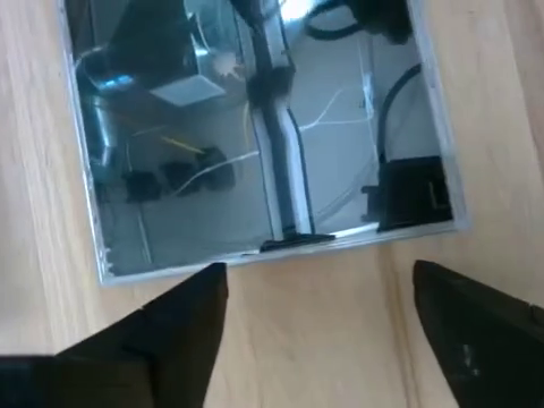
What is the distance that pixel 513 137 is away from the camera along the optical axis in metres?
0.104

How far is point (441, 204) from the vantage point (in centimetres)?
11.0

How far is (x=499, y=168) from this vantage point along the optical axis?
0.105 meters

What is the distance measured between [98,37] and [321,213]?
0.115 m

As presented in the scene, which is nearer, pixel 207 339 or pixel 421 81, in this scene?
pixel 207 339

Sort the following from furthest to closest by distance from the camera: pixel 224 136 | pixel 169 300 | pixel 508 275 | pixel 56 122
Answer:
pixel 56 122 > pixel 224 136 > pixel 508 275 > pixel 169 300

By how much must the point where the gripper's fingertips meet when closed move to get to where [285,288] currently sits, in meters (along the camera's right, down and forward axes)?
(-0.009, 0.009, 0.018)

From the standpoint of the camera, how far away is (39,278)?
16.6 centimetres

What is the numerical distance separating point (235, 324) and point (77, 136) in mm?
102

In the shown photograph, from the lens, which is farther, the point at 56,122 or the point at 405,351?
the point at 56,122

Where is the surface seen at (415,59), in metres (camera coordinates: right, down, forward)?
(0.044, -0.045, 0.111)

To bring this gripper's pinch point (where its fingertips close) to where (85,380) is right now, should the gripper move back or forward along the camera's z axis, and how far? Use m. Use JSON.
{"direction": "back", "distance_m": 0.065}

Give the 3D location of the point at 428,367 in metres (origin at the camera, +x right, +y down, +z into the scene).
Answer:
(0.049, 0.051, 0.112)

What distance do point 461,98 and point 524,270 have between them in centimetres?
5.4

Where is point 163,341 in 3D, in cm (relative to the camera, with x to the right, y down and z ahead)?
(-1.9, 2.4, 6.5)

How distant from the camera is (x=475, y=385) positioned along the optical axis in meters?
0.077

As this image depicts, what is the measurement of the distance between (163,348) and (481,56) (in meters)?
0.114

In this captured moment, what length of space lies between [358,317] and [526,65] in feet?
0.298

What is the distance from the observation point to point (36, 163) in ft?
0.541

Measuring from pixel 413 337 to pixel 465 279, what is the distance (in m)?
0.035

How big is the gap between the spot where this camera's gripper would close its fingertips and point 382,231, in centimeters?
2.5

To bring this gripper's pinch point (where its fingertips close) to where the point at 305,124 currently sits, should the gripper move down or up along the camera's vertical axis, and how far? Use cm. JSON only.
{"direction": "up", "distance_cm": 4.7}

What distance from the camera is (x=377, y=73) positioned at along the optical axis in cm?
11.5

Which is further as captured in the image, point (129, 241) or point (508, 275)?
point (129, 241)

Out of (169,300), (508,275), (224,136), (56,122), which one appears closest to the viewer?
(169,300)

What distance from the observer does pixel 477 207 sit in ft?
0.351

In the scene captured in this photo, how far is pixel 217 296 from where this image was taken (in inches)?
3.66
